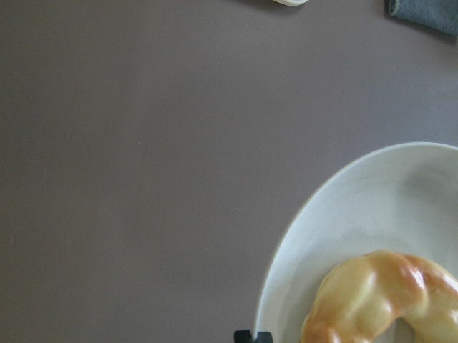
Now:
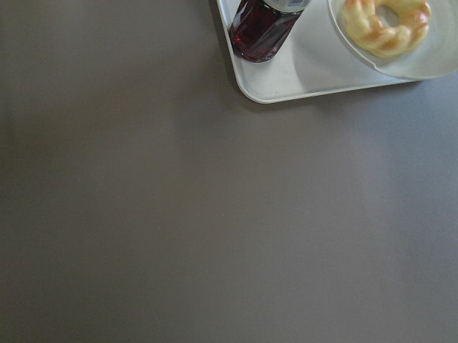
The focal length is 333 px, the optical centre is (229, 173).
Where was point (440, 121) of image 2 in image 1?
[295, 55]
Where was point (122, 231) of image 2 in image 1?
out of view
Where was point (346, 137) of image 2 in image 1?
[146, 11]
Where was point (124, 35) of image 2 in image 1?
out of view
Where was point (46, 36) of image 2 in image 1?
out of view
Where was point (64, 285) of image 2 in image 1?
out of view
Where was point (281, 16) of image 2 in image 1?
out of view
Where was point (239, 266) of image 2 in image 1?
out of view
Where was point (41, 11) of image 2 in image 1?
out of view
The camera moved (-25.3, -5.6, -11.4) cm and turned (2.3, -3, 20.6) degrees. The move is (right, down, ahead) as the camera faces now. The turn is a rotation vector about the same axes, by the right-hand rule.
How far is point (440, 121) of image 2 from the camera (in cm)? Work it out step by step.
Same point in image 1: (295, 55)
Lens distortion: small
Corrected for the turn = (295, 55) rotated by (-2.3, 3, -20.6) degrees = (269, 50)
Shift in x = 269 - 440 = -171 px
Pixels from centre = 269 - 229 = 40 px
Depth = (focal length * move right - pixels from centre * move ahead) / shift = (333 * (-25.3) - 40 * (-11.4)) / (-171) = (-8424.9 - (-456)) / (-171) = -7968.9 / (-171) = 46.6 cm
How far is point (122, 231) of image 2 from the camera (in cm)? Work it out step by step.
Same point in image 1: out of view, so can't triangulate
Depth by eye: about 34.6 cm
